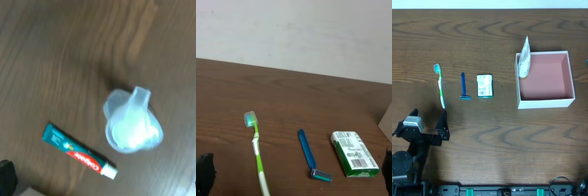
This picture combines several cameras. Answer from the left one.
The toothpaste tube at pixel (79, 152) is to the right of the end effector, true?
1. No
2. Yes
1
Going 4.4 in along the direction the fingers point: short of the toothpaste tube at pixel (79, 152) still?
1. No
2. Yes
2
